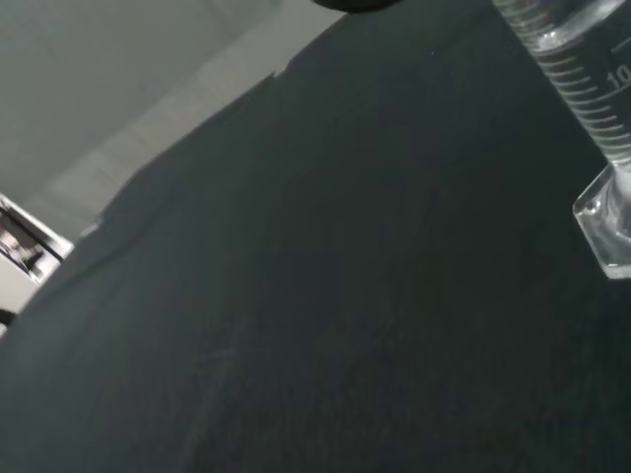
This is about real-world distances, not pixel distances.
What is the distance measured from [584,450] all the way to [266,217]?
299 mm

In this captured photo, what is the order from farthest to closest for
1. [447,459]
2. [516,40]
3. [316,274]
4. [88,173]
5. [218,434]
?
[88,173] > [516,40] > [316,274] > [218,434] > [447,459]

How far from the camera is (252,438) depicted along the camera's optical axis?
24.4 centimetres

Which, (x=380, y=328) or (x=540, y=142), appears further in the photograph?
(x=540, y=142)

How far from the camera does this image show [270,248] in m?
0.375

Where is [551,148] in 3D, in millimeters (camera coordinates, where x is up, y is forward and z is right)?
(38, 256, 98)

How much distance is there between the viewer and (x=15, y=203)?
238.6 cm

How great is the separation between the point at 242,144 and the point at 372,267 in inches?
15.36

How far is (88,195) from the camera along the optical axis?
92.90 inches

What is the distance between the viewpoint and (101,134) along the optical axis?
213.9 centimetres

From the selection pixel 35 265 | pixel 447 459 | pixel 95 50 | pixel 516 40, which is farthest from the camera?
pixel 35 265

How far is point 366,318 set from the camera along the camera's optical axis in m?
0.253

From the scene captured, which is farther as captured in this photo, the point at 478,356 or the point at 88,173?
the point at 88,173

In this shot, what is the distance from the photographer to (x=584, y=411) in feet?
0.525

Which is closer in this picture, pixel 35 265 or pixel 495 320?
pixel 495 320

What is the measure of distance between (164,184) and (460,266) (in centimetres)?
57.1

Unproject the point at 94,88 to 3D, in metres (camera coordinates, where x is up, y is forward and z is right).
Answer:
(0.492, 1.998, -0.737)

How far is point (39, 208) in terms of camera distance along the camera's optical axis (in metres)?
2.426

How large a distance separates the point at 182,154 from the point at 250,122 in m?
0.177

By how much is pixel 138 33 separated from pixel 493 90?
1724mm

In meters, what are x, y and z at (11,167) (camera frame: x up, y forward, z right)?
(0.264, 2.270, -1.145)

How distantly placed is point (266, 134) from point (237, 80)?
4.578 ft

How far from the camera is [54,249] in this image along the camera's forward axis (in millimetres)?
3526
